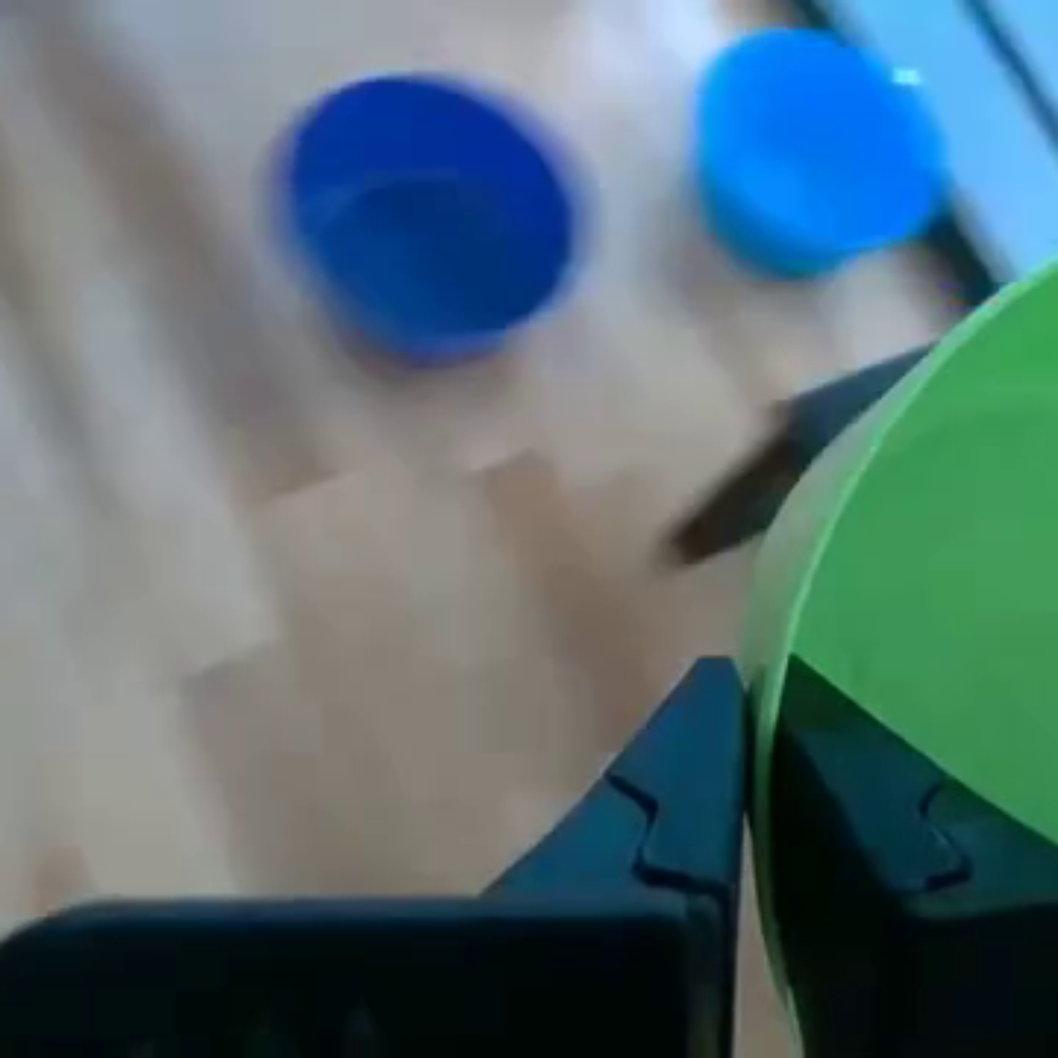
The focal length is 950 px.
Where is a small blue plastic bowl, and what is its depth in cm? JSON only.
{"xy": [427, 210], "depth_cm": 41.2}
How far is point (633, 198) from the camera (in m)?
0.46
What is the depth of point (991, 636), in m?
0.14
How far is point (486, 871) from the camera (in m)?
0.34
